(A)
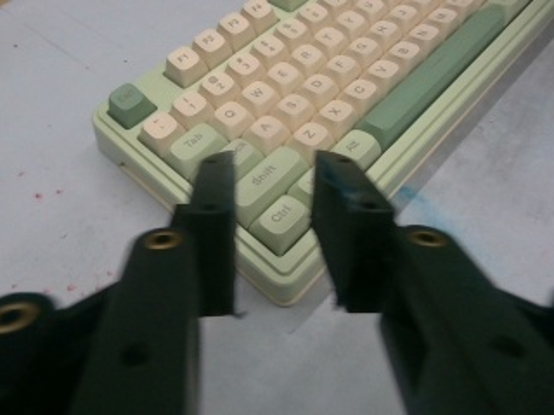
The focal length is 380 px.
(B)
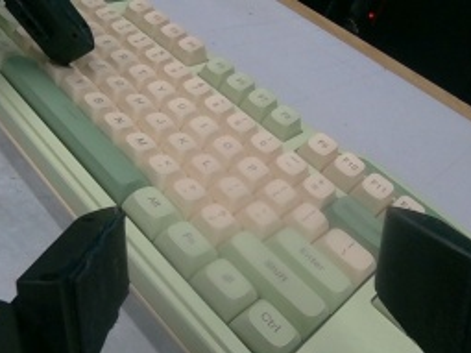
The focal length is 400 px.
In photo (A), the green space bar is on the right.
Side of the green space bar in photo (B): left.
